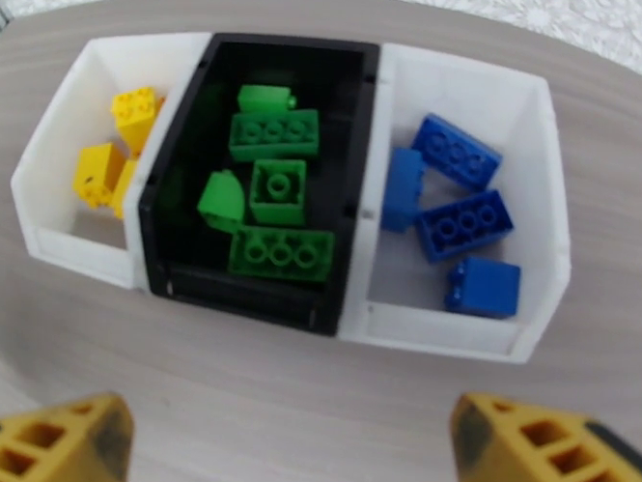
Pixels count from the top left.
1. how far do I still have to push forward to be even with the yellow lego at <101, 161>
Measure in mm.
218 mm.
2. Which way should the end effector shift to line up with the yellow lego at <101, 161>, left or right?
Hmm, left.
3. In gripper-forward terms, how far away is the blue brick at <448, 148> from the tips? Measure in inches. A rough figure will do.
Still 8 in.
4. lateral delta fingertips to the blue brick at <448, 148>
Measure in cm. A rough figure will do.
Best guess: 11 cm right.
